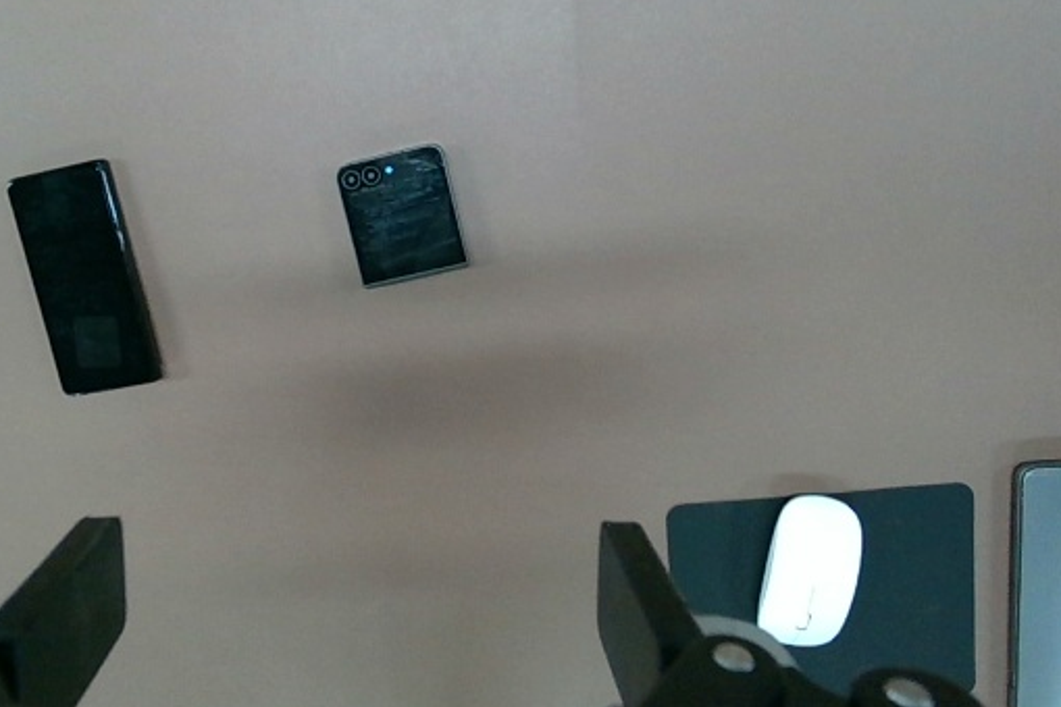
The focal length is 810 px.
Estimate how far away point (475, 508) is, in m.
0.577
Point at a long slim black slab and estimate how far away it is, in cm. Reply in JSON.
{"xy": [86, 273], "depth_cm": 55.5}
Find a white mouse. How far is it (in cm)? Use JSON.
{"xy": [810, 568], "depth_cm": 54.5}
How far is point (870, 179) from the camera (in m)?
0.518
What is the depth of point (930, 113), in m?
0.508
